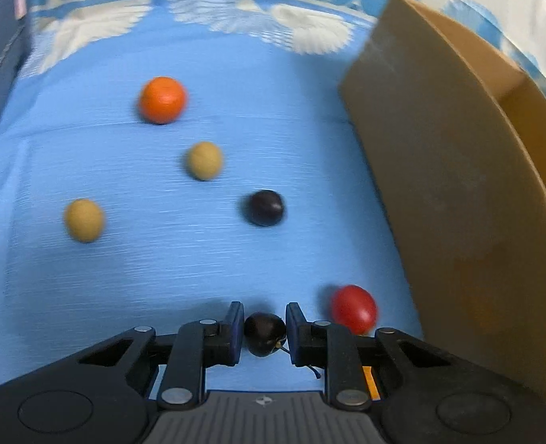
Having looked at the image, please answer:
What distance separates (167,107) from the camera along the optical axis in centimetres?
20.9

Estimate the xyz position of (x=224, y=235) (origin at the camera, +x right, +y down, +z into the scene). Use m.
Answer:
(-0.032, 0.009, 0.199)

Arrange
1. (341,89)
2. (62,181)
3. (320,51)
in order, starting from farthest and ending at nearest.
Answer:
(320,51) → (341,89) → (62,181)

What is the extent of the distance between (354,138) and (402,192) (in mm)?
82

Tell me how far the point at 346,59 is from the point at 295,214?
24.7 centimetres

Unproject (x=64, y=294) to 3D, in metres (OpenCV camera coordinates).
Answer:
(-0.132, 0.044, 0.151)

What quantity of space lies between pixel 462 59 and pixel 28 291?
0.327 m

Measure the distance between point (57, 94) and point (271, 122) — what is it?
20.7 centimetres

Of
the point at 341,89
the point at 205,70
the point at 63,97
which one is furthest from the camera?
the point at 341,89

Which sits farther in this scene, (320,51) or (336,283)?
(320,51)

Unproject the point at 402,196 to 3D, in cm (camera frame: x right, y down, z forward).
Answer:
(10.5, -2.1, 22.6)

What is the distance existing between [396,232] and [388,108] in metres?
0.107

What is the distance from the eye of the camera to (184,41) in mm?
275

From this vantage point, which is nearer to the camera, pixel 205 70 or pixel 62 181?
pixel 62 181

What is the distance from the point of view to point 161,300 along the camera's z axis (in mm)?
168

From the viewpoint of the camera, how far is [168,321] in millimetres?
164

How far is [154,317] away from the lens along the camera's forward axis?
163mm

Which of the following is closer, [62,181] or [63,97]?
[62,181]

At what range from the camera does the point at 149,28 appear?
0.927 feet

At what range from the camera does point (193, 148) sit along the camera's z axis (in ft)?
0.663

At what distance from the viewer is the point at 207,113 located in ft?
0.787

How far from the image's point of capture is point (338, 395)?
0.194ft

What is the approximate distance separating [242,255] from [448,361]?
148mm
